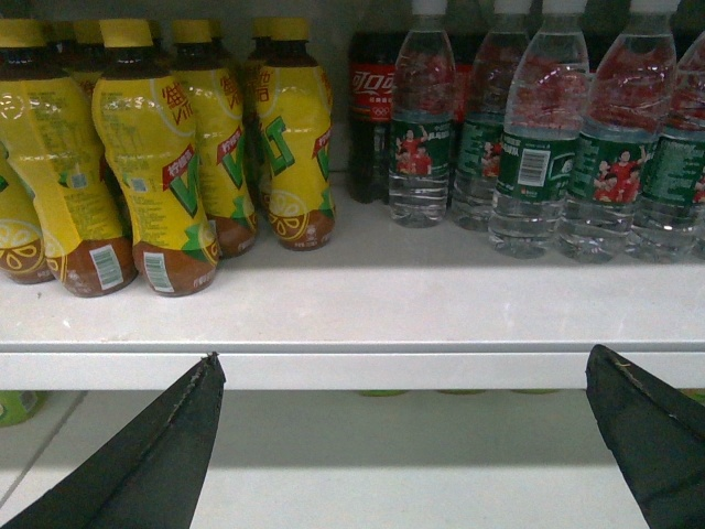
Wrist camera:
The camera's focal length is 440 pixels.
Along the tool's pointing axis, how far past the tip is the green wrap label near 534,165, in centimetres? Round it. Just the number.
=> 30
To get my fingers lined up with the green wrap label near 534,165, which way and how far do I move sideways, in centimetres? Round it.
=> right 14
